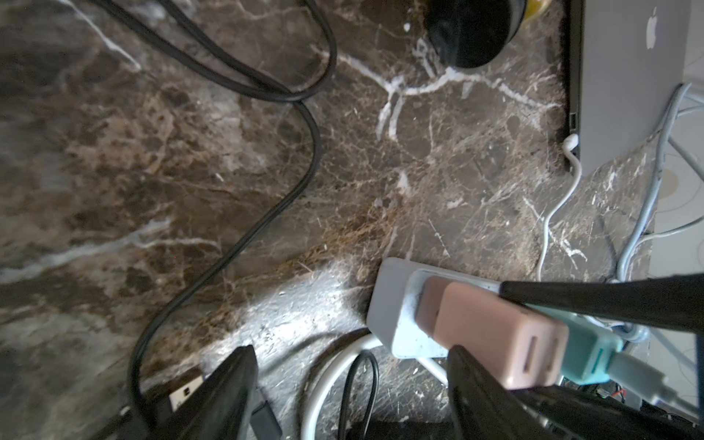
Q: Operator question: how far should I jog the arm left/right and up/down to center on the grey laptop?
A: Right 26.6 centimeters and up 12.9 centimeters.
